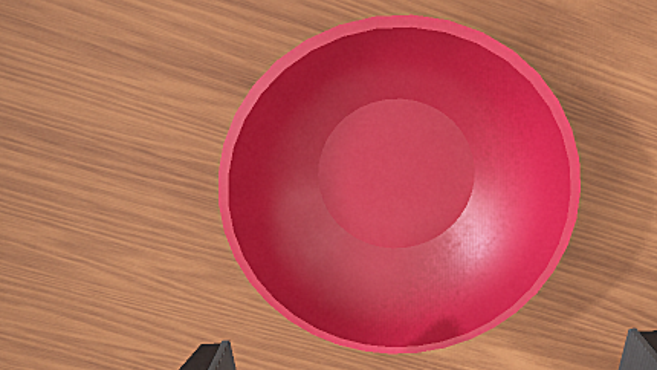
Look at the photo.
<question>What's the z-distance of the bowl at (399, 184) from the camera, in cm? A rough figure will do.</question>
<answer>16</answer>
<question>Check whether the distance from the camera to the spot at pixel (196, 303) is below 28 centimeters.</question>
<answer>Yes.</answer>
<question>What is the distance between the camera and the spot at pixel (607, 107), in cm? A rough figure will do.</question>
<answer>15</answer>
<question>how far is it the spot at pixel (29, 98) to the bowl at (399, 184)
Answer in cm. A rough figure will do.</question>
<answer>14</answer>
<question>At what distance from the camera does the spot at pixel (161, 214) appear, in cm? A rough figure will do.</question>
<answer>18</answer>
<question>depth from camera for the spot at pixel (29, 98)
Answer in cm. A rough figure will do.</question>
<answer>17</answer>
